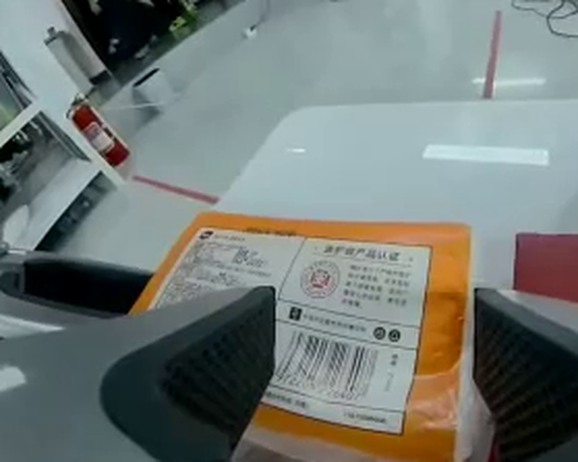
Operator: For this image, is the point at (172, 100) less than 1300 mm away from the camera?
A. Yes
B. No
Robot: B
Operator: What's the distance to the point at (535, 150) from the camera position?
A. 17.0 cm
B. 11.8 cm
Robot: A
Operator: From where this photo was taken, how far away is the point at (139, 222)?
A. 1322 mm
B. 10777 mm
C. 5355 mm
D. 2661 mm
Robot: A
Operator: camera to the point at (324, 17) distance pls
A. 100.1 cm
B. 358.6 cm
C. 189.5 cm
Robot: C
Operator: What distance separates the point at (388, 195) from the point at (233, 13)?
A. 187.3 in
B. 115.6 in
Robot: B
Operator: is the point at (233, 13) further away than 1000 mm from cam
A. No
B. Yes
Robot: B
